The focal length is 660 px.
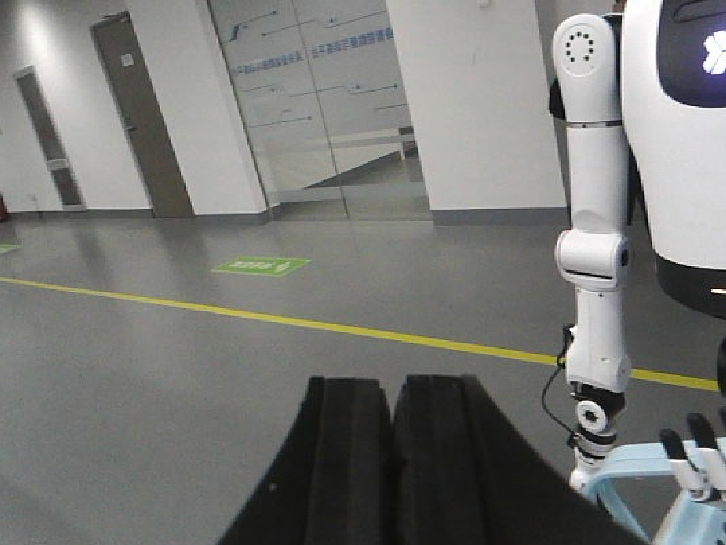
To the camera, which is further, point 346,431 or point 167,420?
point 167,420

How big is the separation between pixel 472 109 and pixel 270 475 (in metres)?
4.004

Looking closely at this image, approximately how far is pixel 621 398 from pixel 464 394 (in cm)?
102.3

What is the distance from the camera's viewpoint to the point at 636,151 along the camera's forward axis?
82.6 centimetres

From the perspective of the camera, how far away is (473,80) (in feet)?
12.551

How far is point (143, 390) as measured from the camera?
9.962ft

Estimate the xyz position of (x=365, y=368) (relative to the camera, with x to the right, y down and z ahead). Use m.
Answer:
(0.008, 0.386, 2.714)

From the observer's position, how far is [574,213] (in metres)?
0.948

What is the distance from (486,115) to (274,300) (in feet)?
5.365

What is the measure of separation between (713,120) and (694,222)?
0.120 meters

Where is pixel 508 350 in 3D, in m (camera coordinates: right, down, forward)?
(0.555, 0.297, 2.529)

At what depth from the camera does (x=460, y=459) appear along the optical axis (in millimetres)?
94

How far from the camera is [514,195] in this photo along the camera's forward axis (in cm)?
397.8

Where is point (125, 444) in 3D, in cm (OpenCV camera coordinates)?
(-89.4, 64.9, 259.8)

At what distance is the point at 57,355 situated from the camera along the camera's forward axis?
3.773 metres

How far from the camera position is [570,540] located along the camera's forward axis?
7.5cm

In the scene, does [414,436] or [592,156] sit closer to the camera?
[414,436]

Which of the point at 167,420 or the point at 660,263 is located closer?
the point at 660,263

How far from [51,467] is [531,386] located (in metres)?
1.779

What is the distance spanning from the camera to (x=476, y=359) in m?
2.528

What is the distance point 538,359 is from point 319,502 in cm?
242.0

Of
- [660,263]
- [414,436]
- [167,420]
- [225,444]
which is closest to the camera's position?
[414,436]

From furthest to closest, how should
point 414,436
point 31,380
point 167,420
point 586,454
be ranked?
point 31,380 → point 167,420 → point 586,454 → point 414,436
